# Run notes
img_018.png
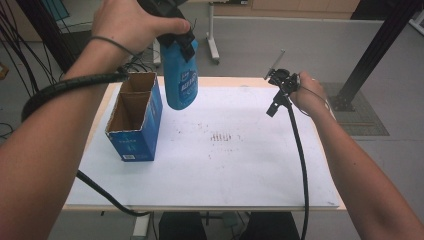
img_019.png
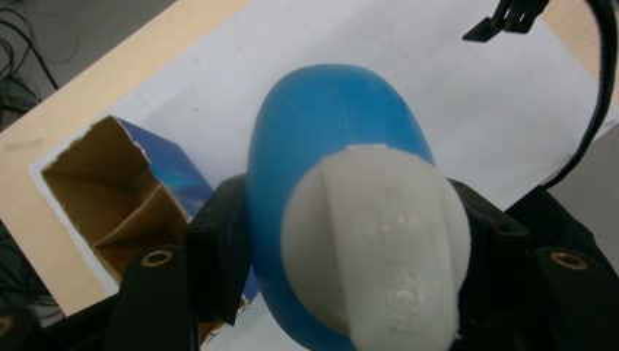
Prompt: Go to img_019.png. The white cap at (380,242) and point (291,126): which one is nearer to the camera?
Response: The white cap at (380,242) is nearer.

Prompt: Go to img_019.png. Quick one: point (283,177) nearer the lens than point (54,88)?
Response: Yes

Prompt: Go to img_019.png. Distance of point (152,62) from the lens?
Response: It's roughly 0.514 metres from the lens.

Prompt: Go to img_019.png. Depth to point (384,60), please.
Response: The depth is 0.495 metres.

